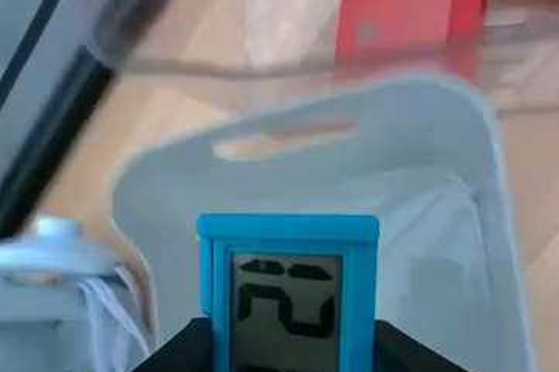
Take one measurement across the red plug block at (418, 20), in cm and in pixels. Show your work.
Actual span ≈ 5.5 cm
Endpoints: (340, 14), (482, 26)
Apparent span = √((482 - 340)² + (26 - 14)²) = 143 px
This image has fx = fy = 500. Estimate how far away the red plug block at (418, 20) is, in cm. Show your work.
Distance = focal length × actual span / apparent span = 500 × 5.5 / 143 = 19.2 cm
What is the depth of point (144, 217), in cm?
21.4
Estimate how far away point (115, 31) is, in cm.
28.8
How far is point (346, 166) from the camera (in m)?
0.215
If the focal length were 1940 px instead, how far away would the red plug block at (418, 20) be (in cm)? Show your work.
Distance = focal length × actual span / apparent span = 1940 × 5.5 / 143 = 74.6 cm
